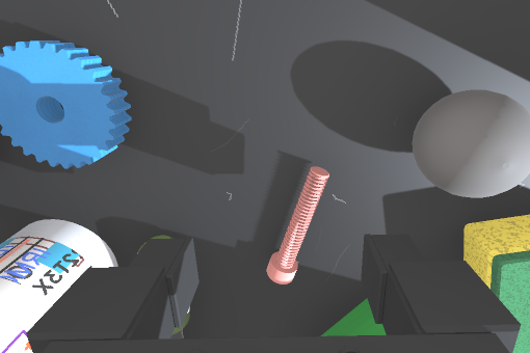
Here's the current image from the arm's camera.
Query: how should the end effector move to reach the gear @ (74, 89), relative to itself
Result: 86 millimetres left, 61 millimetres up, 29 millimetres forward
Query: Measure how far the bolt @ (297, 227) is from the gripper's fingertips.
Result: ~34 millimetres
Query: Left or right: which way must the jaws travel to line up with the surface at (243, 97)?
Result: Left
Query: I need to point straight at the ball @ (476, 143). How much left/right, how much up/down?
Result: 67 millimetres right, 46 millimetres up
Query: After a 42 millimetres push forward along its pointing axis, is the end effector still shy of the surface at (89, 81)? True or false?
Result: False
